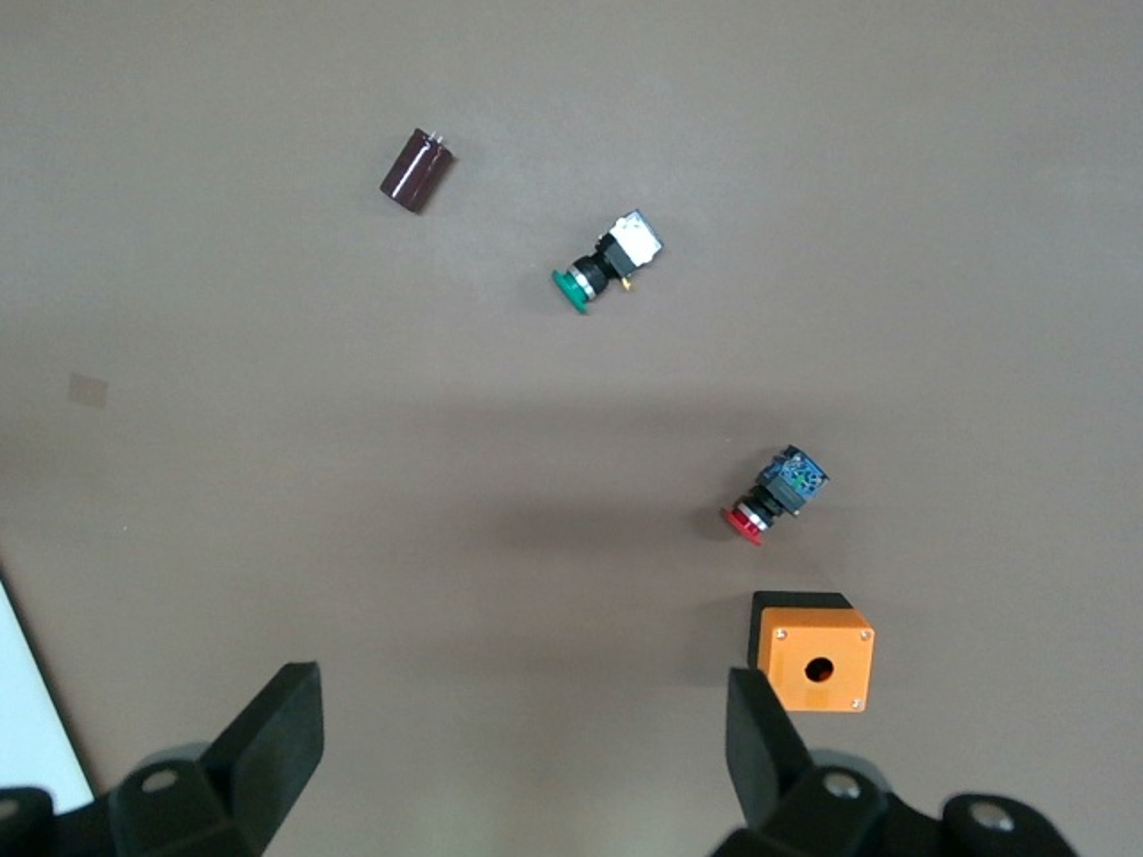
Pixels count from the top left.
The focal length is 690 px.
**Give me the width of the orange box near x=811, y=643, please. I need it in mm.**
About 91 millimeters across.

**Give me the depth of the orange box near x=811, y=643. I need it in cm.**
Approximately 52 centimeters.

